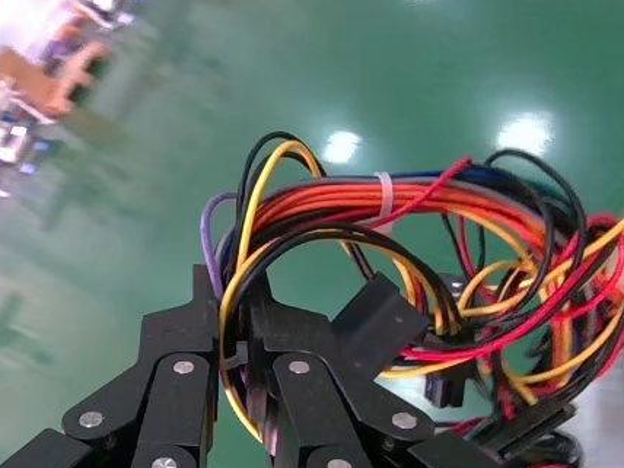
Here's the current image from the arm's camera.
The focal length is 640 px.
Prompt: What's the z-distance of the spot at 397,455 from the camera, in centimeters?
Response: Close to 10.6 centimeters.

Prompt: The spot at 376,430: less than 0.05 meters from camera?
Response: no

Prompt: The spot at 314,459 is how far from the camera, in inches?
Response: About 3.8 inches from the camera.

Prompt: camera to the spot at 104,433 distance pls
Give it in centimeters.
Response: I'd say 9.6 centimeters.

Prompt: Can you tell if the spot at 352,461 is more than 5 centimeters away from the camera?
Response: yes

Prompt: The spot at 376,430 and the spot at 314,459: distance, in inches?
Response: Just about 0.6 inches.

